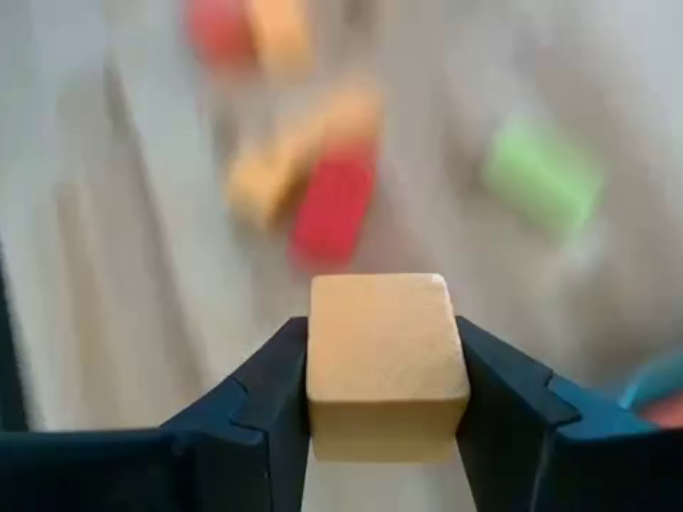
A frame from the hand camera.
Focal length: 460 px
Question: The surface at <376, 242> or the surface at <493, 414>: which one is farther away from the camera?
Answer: surface at <376, 242>

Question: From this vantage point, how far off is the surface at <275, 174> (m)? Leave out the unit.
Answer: 0.233

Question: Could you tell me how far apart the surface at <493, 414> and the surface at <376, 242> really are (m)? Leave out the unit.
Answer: 0.182

